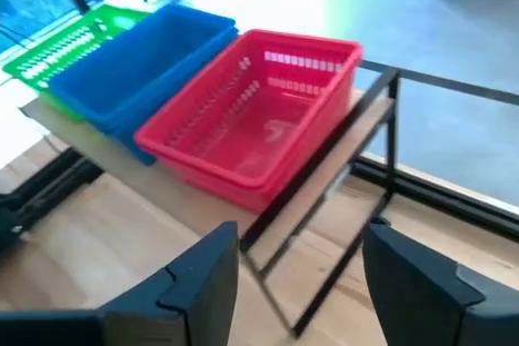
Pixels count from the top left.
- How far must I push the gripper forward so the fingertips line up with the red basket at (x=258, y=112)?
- About 25 cm, forward only.
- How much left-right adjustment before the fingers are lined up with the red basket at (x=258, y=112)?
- I'd say 2 cm left.
